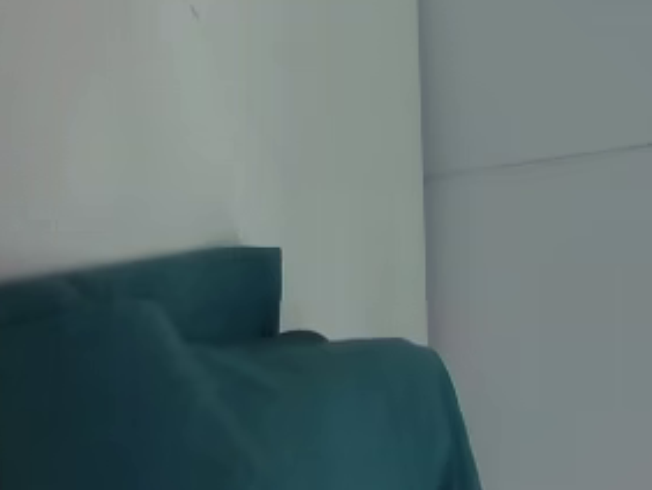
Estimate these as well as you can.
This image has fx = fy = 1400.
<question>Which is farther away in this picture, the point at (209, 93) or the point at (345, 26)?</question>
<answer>I'd go with the point at (345, 26).</answer>
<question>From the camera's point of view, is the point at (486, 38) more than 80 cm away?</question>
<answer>yes</answer>
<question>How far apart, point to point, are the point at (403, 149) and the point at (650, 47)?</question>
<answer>I'd say 19.7 cm.</answer>
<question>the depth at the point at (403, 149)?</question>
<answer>The camera is 94.3 cm from the point at (403, 149).</answer>
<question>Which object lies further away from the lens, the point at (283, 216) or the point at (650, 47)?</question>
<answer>That would be the point at (650, 47).</answer>
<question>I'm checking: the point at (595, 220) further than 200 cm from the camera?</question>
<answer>no</answer>
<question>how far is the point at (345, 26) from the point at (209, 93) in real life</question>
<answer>Best guess: 28.6 cm.</answer>
